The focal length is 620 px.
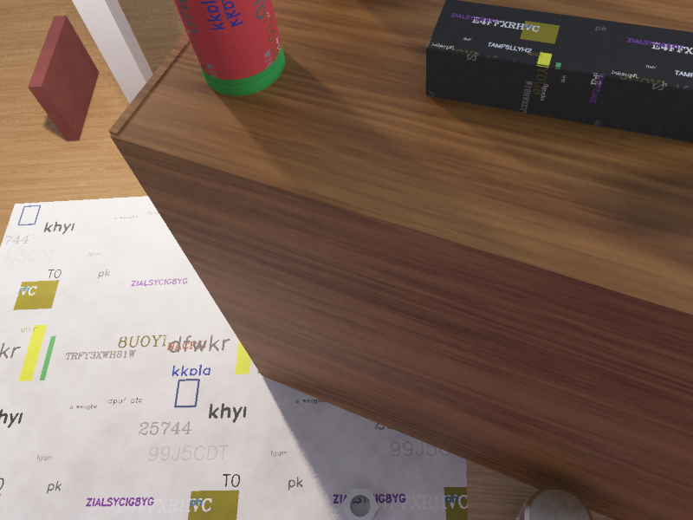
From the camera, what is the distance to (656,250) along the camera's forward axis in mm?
344

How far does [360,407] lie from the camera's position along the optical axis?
2.517 feet

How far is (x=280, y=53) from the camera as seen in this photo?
43.8cm

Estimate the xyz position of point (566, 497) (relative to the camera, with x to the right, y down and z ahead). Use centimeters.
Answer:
(22.0, 23.7, 61.7)

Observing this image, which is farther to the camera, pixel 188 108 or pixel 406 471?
pixel 406 471

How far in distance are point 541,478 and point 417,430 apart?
14.8 cm

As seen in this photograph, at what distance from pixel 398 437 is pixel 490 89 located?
1.687ft

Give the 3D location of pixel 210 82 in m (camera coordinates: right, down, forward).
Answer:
(-0.096, -0.126, 0.439)

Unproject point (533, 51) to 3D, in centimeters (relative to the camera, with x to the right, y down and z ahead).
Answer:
(11.3, -12.6, 37.4)

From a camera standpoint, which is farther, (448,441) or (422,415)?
(448,441)

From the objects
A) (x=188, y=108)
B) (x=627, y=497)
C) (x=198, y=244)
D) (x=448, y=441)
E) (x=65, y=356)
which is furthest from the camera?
(x=65, y=356)

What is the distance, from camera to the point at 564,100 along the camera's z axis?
1.259 feet

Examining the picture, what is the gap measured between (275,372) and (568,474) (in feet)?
1.204

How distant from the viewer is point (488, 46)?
14.97 inches

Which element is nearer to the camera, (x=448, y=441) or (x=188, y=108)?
(x=188, y=108)

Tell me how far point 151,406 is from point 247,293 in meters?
0.349

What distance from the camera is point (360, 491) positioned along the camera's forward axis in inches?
29.07

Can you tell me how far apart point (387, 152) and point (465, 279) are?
0.312ft

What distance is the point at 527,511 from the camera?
2.018 ft

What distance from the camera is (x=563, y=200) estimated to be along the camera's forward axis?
0.367 m

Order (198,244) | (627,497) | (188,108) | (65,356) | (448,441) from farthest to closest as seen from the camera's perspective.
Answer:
1. (65,356)
2. (448,441)
3. (627,497)
4. (198,244)
5. (188,108)

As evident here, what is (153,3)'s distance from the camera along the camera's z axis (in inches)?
90.78

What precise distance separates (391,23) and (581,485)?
1.659 ft
